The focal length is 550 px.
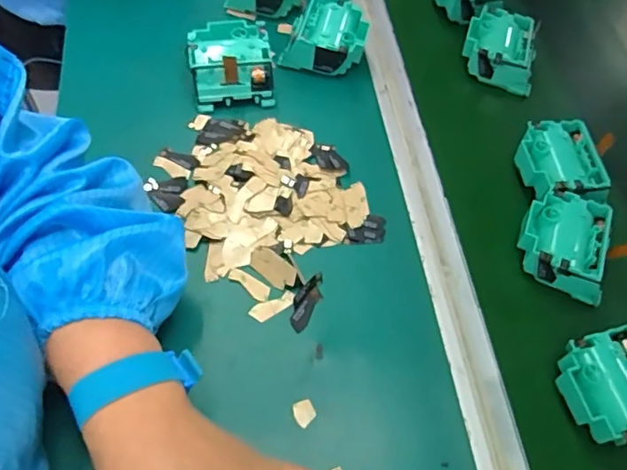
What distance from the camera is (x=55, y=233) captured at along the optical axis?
33.2 cm

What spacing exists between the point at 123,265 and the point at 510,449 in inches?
11.47

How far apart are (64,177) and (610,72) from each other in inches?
22.83

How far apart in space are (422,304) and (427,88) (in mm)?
285

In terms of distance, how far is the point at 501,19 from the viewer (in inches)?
22.68

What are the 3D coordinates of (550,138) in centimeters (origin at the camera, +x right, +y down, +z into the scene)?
(21.7, -8.8, 49.4)

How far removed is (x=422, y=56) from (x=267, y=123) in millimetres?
222

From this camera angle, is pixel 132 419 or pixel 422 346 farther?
pixel 422 346

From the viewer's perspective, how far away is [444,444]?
38.0cm

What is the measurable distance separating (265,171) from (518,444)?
0.951 ft

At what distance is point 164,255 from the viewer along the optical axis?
0.352 m

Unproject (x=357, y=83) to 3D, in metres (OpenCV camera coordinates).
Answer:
(0.044, -0.153, 0.551)

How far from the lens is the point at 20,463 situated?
10.05 inches

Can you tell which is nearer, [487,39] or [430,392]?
[430,392]

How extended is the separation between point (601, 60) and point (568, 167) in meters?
0.225

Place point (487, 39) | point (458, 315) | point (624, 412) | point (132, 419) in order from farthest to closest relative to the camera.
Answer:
point (487, 39), point (458, 315), point (624, 412), point (132, 419)

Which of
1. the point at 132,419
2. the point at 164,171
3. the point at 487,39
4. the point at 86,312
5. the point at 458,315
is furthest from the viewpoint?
the point at 487,39

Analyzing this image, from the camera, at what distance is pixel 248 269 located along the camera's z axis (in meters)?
0.435

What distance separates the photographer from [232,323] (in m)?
0.412

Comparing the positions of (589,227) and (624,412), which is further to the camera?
(589,227)

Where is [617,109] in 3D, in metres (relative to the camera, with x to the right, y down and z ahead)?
(0.331, -0.136, 0.588)

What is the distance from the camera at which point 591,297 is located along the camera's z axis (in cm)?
43.3

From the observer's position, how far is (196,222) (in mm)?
447
